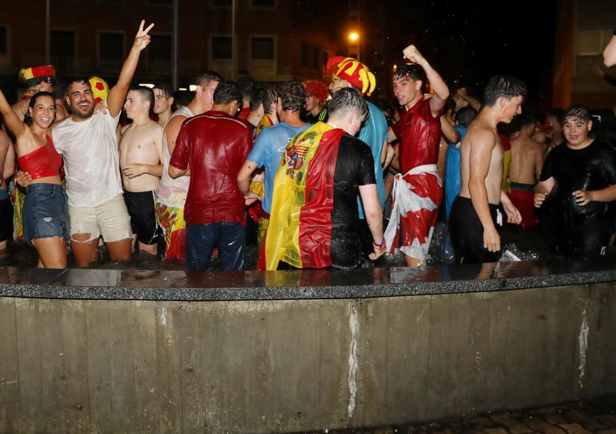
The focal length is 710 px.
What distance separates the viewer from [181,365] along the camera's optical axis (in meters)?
4.08

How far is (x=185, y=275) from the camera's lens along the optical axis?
14.2 ft

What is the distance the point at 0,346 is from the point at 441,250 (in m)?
3.86

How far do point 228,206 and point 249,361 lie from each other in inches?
66.8

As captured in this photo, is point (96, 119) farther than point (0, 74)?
No

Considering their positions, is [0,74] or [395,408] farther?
[0,74]

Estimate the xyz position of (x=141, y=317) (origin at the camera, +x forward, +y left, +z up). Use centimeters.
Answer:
(404, 94, -57)

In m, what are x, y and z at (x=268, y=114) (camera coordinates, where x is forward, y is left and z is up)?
(6.58, 0.37, 0.96)

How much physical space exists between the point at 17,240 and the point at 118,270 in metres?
4.64

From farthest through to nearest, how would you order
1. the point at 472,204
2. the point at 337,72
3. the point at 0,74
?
the point at 0,74, the point at 337,72, the point at 472,204

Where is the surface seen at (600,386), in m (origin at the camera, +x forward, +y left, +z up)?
(4.83, -2.01, -1.17)

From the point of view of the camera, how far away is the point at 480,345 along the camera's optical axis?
440 cm

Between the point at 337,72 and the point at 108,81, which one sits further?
the point at 108,81

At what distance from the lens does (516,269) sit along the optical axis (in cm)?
464

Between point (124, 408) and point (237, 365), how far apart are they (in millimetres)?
702

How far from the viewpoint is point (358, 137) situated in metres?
6.01

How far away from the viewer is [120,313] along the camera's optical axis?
404 centimetres

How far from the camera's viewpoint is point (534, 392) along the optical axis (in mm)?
4609

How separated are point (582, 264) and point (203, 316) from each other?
8.72ft

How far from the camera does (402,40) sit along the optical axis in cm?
7608

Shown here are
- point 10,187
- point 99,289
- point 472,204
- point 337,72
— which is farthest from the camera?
point 10,187

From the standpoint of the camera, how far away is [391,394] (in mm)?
4289

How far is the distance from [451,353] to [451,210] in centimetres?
149
